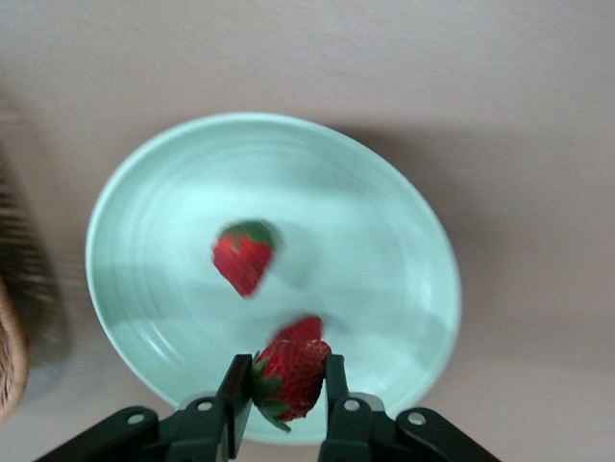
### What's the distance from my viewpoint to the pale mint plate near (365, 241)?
Depth: 7.8 inches.

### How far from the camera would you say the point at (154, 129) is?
7.6 inches from the camera.

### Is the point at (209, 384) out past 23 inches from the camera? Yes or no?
no

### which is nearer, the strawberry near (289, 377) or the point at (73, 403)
The strawberry near (289, 377).

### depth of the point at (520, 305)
Approximately 8.1 inches.

